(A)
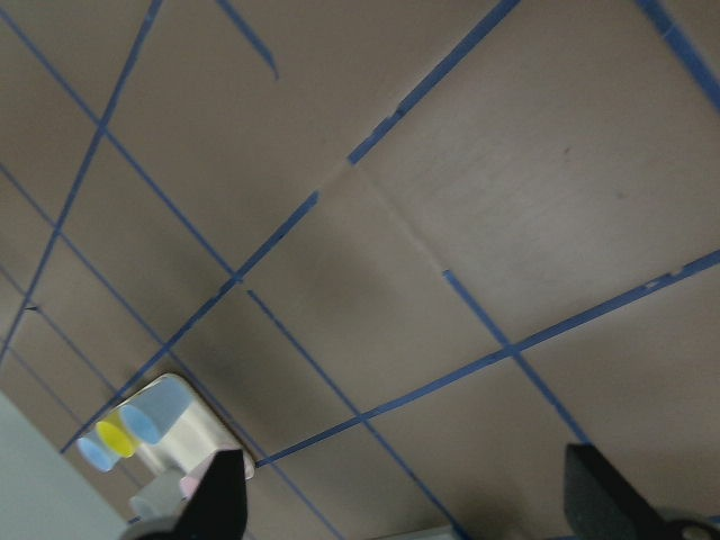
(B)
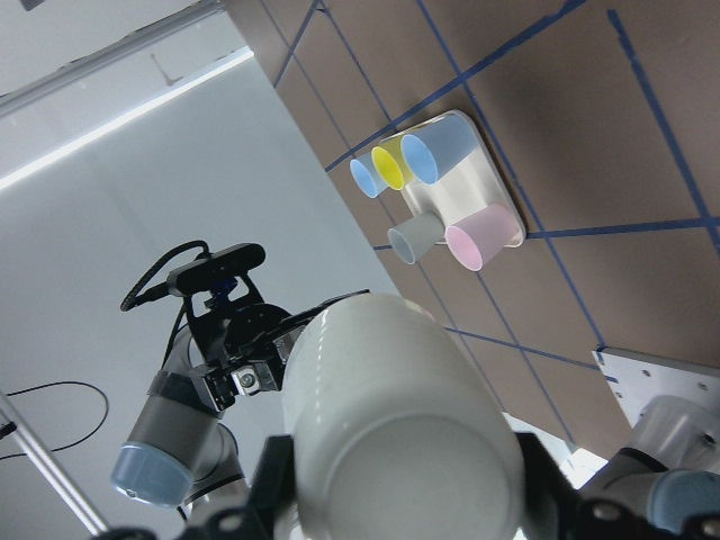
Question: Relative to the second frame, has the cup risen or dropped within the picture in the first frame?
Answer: dropped

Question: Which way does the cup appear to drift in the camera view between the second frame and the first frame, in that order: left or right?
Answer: left

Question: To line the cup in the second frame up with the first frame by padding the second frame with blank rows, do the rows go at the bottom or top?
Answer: top

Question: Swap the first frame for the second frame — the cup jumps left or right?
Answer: right

